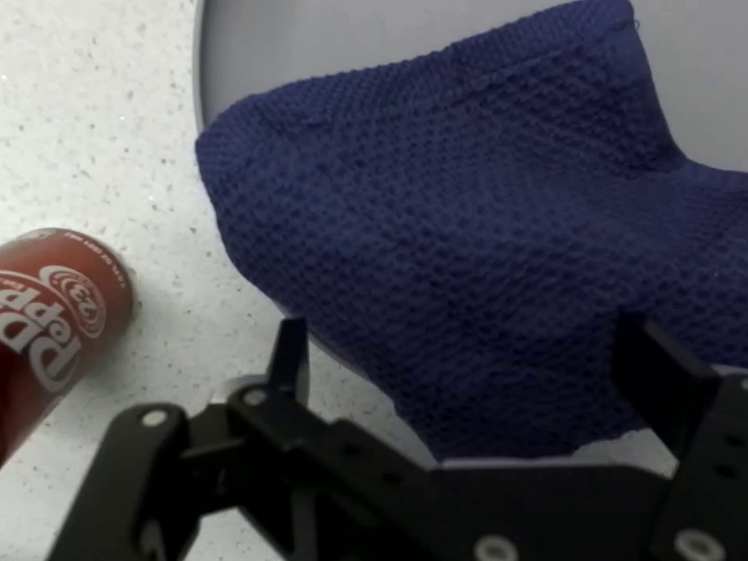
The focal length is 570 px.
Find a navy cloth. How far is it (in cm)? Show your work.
Pixel: (464, 201)
Endpoints: (480, 35), (597, 439)
Size in pixels = sqrt((597 - 480)^2 + (439 - 35)^2) = 421 px
Physical size ≈ 14.7 cm
Depth = focal length * physical size / size in pixels = 570 * 14.7 / 421 = 19.9 cm
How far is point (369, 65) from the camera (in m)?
0.21
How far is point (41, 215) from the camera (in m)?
0.23
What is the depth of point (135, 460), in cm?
9.4
